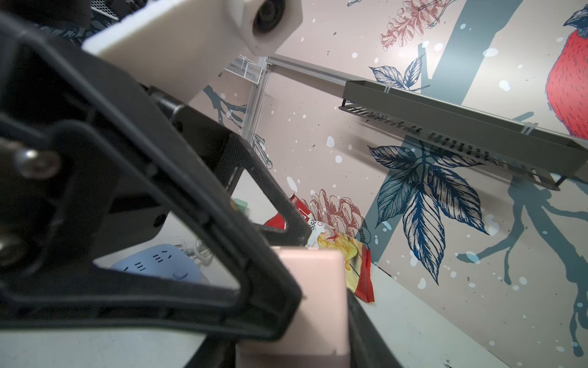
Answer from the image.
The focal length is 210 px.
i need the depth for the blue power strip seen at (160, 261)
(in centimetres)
31.5 centimetres.
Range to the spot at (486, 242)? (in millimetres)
476 millimetres.
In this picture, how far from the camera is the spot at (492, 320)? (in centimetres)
47.2 centimetres.
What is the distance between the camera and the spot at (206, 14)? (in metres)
0.085 metres.
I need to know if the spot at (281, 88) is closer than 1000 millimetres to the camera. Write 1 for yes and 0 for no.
1
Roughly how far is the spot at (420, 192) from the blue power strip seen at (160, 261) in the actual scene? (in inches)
23.4 inches.
